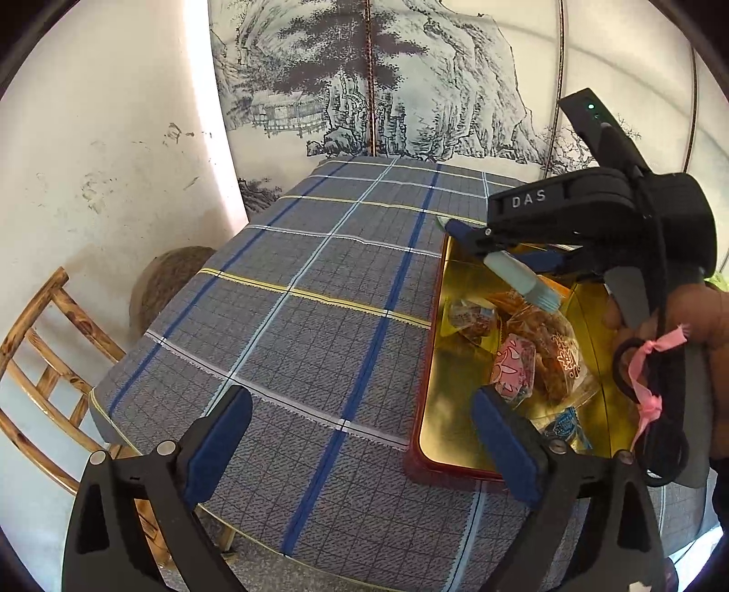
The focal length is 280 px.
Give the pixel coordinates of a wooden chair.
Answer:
(41,360)

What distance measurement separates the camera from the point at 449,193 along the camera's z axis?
1.471ft

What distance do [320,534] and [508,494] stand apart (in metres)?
0.124

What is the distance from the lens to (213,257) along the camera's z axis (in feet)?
1.102

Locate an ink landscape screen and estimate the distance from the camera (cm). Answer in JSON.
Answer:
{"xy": [387, 82], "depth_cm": 53.7}

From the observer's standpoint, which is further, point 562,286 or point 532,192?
point 562,286

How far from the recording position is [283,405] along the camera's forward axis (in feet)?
0.635

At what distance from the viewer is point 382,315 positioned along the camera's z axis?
253 mm

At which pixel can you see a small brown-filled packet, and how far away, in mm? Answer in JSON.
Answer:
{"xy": [474, 317], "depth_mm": 217}

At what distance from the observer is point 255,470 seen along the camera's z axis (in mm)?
157

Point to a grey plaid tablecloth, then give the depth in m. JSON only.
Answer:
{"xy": [319, 328], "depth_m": 0.245}

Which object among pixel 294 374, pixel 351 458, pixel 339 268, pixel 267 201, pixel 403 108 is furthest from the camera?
pixel 267 201

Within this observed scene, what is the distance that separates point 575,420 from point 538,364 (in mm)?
57

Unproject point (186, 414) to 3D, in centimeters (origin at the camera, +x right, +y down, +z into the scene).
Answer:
(-14.4, 8.5, 18.4)

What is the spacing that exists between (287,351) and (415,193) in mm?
352

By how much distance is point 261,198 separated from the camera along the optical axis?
889mm

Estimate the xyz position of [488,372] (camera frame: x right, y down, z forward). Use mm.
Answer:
(102, 51, 208)

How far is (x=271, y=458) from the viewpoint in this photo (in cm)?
16.4

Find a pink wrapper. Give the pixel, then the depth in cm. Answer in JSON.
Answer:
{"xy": [515, 364], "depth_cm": 17.2}

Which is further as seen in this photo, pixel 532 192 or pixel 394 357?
pixel 394 357

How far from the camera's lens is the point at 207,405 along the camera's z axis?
0.191m

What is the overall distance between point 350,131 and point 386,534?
0.822 m
